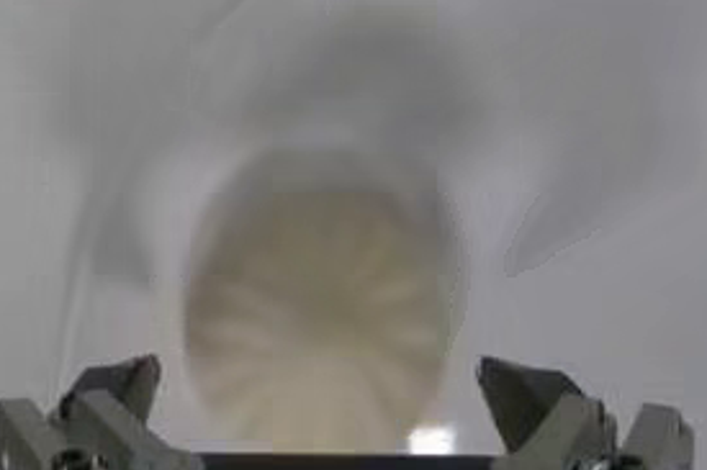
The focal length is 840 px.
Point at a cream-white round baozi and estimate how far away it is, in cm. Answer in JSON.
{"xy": [322, 309], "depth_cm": 26.8}
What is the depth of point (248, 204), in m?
0.27
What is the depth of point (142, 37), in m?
0.28
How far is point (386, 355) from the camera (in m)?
0.27
